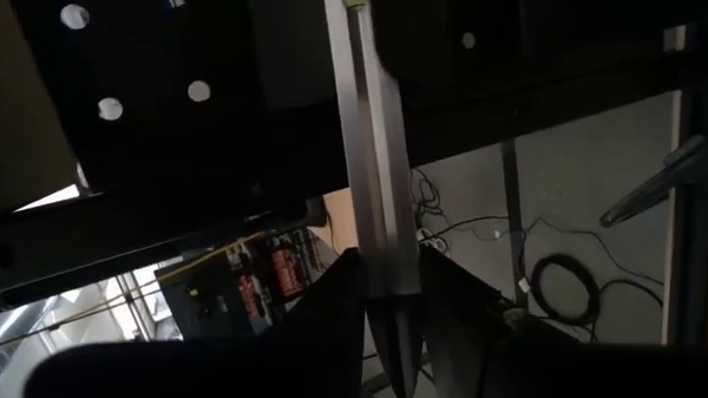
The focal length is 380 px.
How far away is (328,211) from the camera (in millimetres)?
1194

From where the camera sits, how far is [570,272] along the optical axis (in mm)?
1372

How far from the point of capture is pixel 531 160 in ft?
4.54

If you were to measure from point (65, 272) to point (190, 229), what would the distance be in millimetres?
46

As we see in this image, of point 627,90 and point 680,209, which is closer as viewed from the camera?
point 627,90

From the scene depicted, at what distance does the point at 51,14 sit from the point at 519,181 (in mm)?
1544

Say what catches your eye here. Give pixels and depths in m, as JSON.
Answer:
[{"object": "slim level bar", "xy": [374, 196], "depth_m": 0.100}]

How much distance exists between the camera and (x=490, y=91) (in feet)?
0.62

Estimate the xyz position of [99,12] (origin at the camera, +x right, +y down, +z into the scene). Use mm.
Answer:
(-88, -65, 134)

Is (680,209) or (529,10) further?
(680,209)

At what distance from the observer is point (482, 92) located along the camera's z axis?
18.9 cm

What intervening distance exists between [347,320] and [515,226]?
5.466 feet

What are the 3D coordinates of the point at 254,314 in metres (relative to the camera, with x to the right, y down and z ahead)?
(-0.628, 0.731, 2.424)

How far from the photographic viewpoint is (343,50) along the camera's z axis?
96 mm

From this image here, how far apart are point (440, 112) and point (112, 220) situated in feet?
0.48

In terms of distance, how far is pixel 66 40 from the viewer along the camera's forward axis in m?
0.13

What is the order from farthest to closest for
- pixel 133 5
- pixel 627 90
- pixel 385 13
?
pixel 627 90
pixel 133 5
pixel 385 13

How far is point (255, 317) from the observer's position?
2.43m
